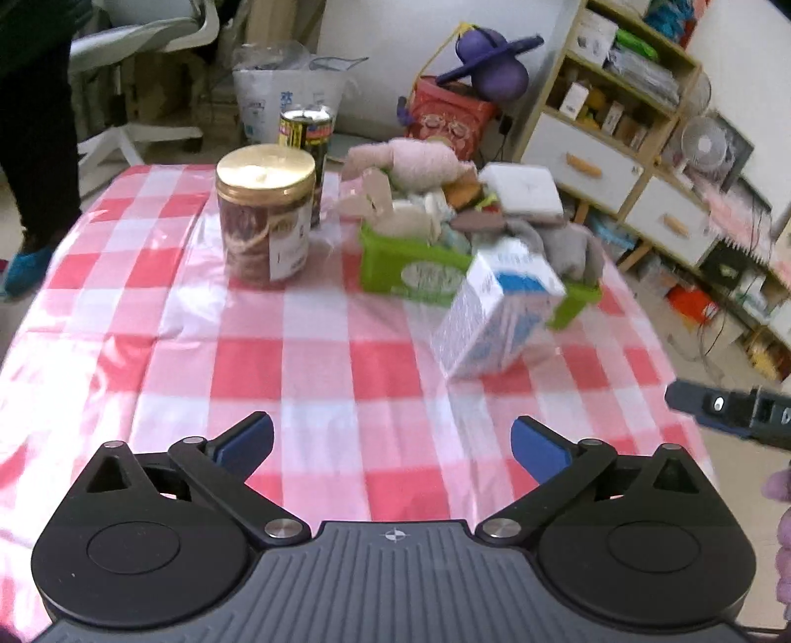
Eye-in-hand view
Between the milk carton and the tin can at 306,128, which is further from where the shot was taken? the tin can
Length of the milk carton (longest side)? approximately 4.7 inches
